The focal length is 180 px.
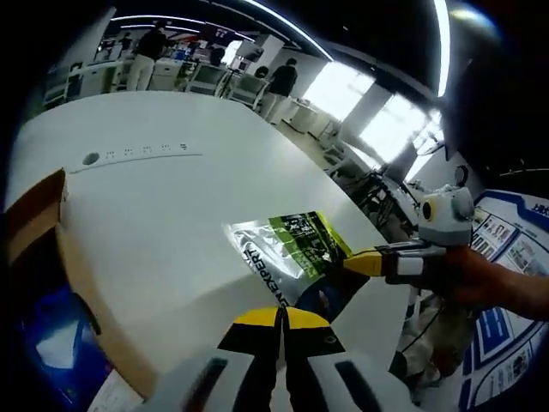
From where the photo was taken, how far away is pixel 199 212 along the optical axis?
0.803ft

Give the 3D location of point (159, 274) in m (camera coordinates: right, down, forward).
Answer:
(-0.136, 0.056, 0.160)

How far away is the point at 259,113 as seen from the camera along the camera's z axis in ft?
9.284

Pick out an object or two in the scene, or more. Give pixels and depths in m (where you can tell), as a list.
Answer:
- box [52,283]
- pouch [292,248]: 0.176 m
- white tabletop [171,198]: 0.232 m

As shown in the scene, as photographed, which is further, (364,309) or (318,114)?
(318,114)

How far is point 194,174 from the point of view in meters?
0.289

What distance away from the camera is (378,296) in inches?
12.85

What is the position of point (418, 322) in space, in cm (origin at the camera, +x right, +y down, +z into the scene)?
(62.7, 46.0, 56.6)

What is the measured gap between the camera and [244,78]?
2.044 metres

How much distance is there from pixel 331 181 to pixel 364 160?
4.468 feet

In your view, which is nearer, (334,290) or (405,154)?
(334,290)

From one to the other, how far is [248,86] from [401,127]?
10.754 ft

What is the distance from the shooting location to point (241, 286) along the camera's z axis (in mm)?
206

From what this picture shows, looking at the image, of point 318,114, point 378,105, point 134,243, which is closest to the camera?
point 134,243

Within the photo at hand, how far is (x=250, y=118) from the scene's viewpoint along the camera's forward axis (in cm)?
68.4

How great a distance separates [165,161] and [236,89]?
270.0 centimetres

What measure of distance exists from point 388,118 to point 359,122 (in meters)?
0.716

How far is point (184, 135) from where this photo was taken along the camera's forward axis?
1.169ft
